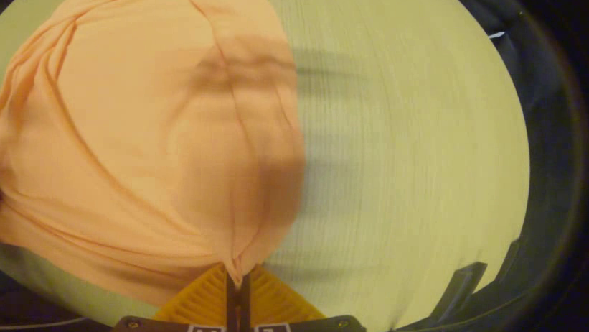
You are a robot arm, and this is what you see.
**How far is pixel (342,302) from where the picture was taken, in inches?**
5.4 inches

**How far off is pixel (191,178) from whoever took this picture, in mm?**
120 millimetres

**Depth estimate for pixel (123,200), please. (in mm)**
109 millimetres

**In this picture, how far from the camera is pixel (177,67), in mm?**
120 millimetres

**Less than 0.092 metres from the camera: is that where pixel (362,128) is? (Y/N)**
N

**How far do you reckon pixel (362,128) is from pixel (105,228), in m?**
0.185 metres

